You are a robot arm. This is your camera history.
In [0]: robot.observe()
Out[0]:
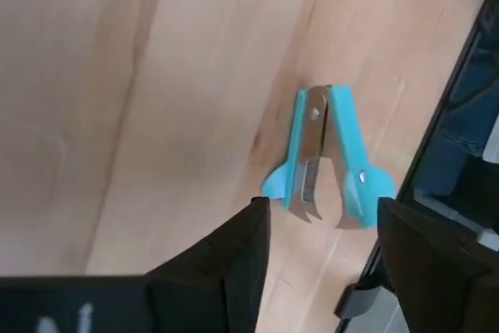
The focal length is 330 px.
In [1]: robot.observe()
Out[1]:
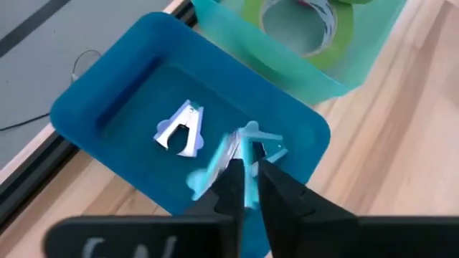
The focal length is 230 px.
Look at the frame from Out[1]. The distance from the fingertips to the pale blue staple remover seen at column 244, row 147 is 2 inches.
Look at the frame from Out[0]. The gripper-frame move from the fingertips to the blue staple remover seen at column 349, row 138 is 0 inches to the right, 1 inch up and 0 inches forward.
